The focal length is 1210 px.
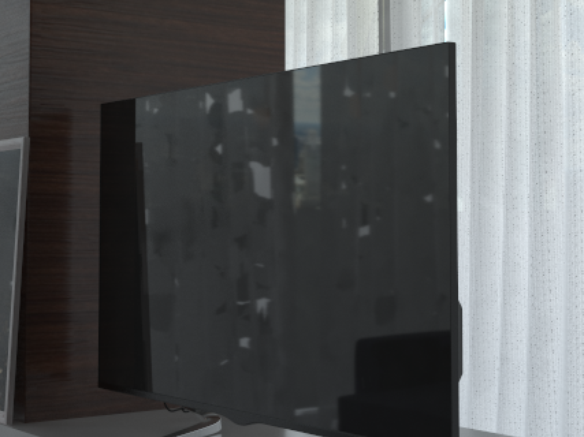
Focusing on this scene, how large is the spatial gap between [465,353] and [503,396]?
0.74 feet

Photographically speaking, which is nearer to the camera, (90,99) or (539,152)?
(90,99)

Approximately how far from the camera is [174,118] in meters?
2.72

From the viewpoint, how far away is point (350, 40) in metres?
4.27

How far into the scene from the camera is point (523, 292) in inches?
147

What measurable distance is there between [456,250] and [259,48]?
1534 millimetres

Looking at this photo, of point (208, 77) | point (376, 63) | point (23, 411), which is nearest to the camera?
point (376, 63)

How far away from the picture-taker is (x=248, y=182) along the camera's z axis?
2481 millimetres

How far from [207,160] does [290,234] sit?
341 millimetres

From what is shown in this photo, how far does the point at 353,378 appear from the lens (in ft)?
7.25

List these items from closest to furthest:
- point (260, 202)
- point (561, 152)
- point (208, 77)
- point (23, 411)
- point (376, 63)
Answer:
point (376, 63)
point (260, 202)
point (23, 411)
point (208, 77)
point (561, 152)

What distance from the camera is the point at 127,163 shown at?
2886 millimetres

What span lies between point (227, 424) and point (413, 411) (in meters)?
0.97

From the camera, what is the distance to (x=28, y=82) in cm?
299

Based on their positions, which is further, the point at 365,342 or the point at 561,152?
the point at 561,152

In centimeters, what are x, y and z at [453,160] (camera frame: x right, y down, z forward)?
(27, -10, 201)

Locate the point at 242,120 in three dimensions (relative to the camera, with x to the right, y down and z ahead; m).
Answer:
(-0.10, -0.20, 2.50)

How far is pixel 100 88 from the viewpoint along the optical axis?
122 inches

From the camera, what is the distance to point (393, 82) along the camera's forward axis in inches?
83.7

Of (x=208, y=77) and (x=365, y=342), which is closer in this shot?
(x=365, y=342)

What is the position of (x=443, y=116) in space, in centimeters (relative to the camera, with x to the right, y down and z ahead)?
(26, -17, 203)

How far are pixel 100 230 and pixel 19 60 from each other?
0.48 metres

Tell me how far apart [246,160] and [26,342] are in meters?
0.85
